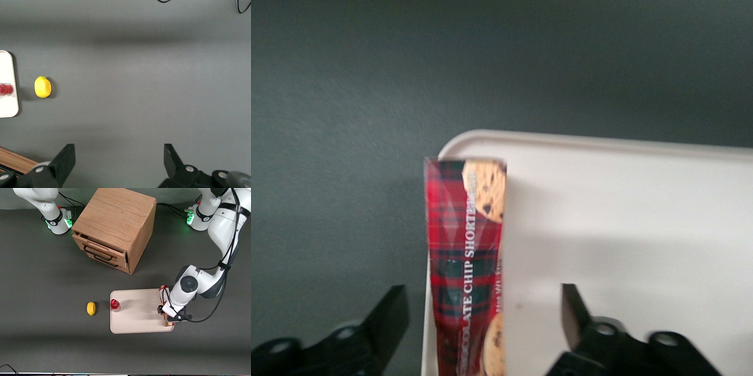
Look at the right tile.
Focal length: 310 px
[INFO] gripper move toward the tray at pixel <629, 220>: right 11.3 cm, up 1.5 cm, forward 8.5 cm
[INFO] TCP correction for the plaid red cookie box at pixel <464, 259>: left 0.6 cm, up 2.6 cm
